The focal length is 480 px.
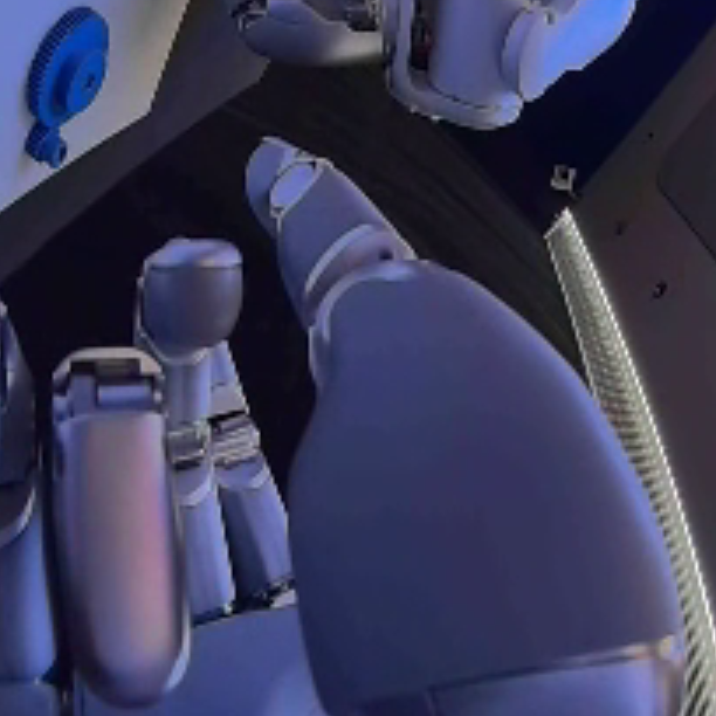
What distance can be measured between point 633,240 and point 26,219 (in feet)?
8.519

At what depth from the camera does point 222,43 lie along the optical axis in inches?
19.22

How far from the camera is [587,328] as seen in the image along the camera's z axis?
224.0cm

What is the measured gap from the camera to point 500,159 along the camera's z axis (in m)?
2.951

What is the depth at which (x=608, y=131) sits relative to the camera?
2.689 m

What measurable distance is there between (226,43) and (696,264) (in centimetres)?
214.3

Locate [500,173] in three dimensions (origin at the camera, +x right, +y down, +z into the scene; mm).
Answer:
(952, -963, 2975)

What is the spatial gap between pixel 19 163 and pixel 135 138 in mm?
201

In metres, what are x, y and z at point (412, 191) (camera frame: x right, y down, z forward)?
(0.229, -0.547, 1.901)

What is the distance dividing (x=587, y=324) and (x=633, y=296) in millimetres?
262

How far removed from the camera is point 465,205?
218.6cm

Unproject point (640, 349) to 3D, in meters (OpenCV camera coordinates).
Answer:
(1.259, -0.020, 1.917)

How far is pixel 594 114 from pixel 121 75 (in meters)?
3.111

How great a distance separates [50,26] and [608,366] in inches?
88.98

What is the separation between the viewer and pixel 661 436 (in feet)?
5.397

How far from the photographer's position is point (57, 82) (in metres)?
0.207

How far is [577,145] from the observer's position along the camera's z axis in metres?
2.796

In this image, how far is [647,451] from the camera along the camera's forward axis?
1.662 meters
